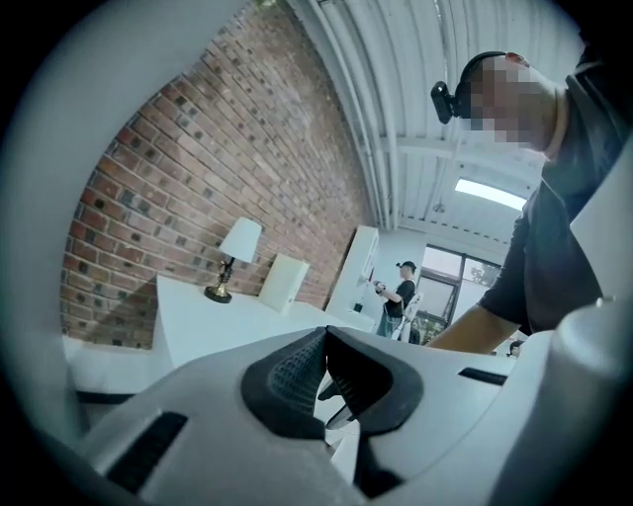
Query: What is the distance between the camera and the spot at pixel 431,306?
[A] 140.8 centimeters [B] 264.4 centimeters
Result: [B] 264.4 centimeters
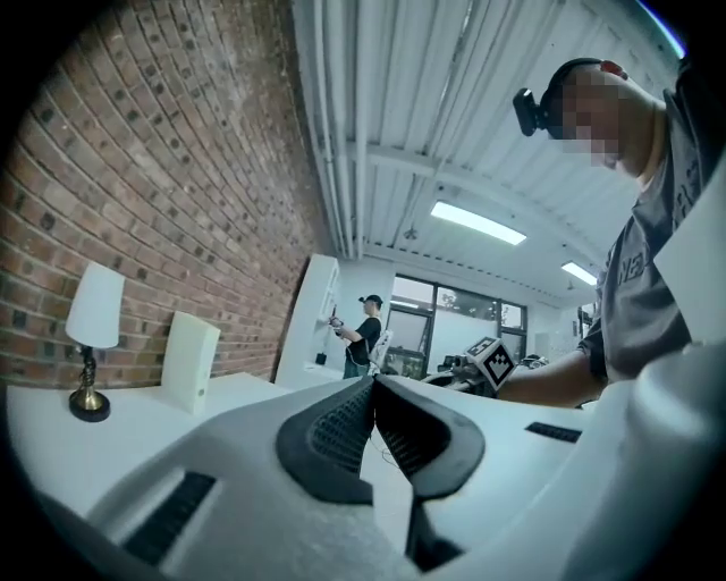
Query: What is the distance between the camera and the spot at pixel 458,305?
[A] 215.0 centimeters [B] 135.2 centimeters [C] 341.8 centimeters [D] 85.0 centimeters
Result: [C] 341.8 centimeters
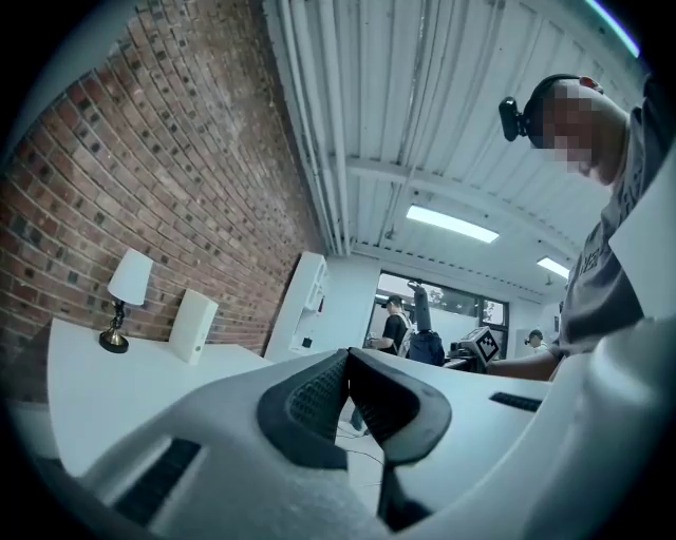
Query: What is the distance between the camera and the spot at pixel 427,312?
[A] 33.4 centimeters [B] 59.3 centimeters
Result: [A] 33.4 centimeters
